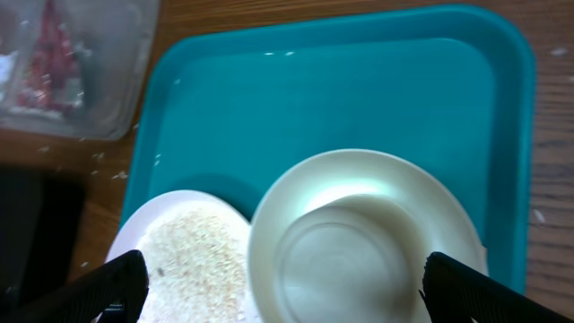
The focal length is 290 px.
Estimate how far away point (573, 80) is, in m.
0.160
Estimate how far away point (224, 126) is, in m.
0.255
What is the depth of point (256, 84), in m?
0.248
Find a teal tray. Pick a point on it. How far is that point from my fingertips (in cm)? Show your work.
Where the fingertips would meet: pixel (283, 266), depth ≈ 9.5 cm
Teal tray: pixel (404, 83), depth ≈ 19.6 cm
Forward = object depth - fingertip depth = 19.6 - 9.5 = 10.1 cm
Right of the fingertips ≈ 8.1 cm
Down from the fingertips ≈ -8.6 cm
Total distance = √(forward² + right² + down²) = √(10.1² + 8.1² + (-8.6)²) = 15.5 cm
